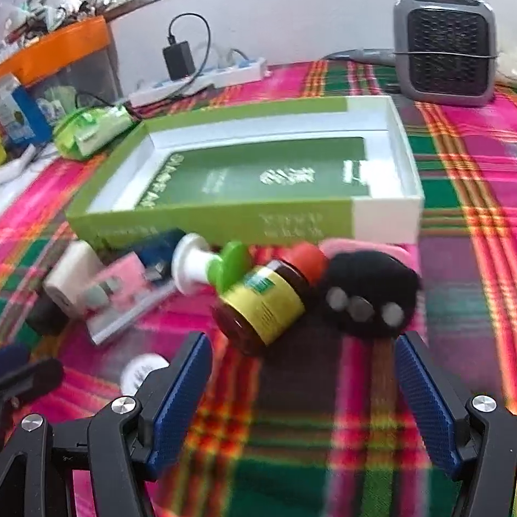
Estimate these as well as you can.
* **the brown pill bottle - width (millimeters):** 29
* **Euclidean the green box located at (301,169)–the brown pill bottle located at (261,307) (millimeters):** 149
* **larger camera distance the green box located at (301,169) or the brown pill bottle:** green box
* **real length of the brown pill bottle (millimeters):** 59
